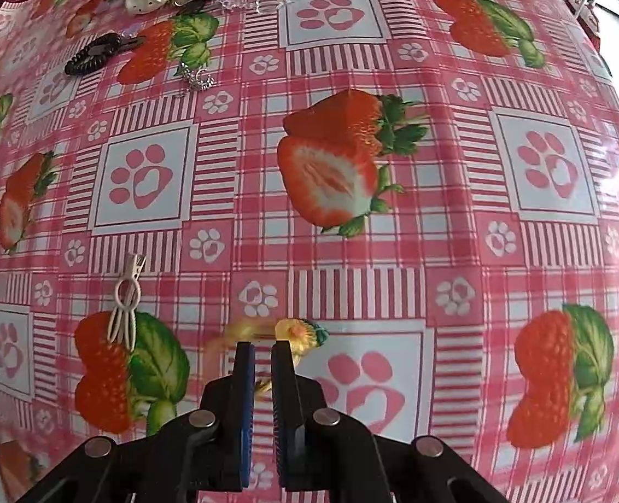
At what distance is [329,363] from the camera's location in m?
0.15

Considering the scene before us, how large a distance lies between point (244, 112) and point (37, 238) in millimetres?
176

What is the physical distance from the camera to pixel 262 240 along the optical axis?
0.557 ft

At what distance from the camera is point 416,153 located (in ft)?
0.56

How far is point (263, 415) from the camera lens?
151mm

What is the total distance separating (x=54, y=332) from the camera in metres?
0.17

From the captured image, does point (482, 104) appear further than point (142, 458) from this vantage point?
Yes

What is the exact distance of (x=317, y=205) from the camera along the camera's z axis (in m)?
0.17

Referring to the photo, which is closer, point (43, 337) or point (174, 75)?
point (43, 337)

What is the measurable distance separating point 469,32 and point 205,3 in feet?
0.69

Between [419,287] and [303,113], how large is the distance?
114mm

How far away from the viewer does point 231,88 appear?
0.635 feet

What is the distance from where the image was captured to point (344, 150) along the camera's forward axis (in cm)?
17.5

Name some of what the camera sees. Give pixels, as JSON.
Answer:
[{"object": "yellow flower hair tie", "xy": [296, 334]}]

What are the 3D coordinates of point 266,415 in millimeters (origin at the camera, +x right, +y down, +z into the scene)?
(-20, 81, 151)

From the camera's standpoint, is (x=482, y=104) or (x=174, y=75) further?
(x=174, y=75)

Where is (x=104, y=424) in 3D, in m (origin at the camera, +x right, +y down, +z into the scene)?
(-0.121, 0.105, 0.156)

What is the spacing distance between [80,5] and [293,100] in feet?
1.16
